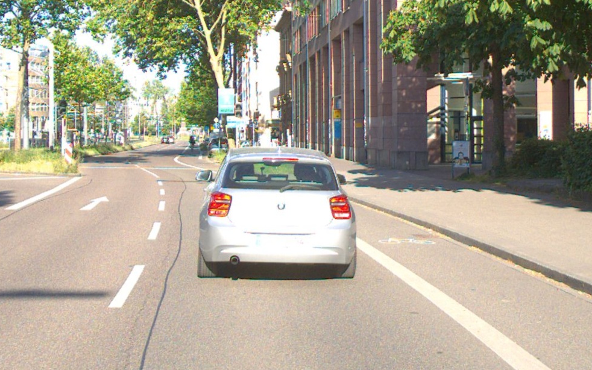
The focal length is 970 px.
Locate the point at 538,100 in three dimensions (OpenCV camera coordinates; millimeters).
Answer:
(11075, -3693, 44234)

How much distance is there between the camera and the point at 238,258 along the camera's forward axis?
995 centimetres

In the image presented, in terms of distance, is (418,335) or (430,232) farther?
(430,232)

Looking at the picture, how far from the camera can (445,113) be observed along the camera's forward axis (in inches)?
1895

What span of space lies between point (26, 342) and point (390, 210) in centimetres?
1440

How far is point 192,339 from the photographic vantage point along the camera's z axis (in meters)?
7.66

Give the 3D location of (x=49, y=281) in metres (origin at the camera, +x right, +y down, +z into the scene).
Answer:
(-2.62, 0.98, 10.47)

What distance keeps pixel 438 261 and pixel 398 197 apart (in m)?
11.5

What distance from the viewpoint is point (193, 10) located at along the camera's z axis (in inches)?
2893

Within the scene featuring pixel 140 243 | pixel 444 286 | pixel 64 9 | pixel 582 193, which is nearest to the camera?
pixel 444 286

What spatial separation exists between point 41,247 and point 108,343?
659 cm

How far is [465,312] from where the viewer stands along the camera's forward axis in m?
8.81

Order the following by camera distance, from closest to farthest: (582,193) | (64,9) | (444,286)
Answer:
(444,286), (582,193), (64,9)

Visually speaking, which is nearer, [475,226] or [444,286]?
[444,286]

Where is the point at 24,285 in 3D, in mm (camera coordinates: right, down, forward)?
(-2872, 1016, 10401)

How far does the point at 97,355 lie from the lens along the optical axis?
7.06 m

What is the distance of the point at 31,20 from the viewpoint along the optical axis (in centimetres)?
4426

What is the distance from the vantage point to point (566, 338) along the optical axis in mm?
7759

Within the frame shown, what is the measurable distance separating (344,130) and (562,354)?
2006 inches

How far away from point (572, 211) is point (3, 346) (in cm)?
1297

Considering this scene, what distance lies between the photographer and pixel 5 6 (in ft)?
142

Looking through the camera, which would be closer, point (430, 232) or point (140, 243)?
point (140, 243)

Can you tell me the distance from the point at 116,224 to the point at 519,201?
344 inches
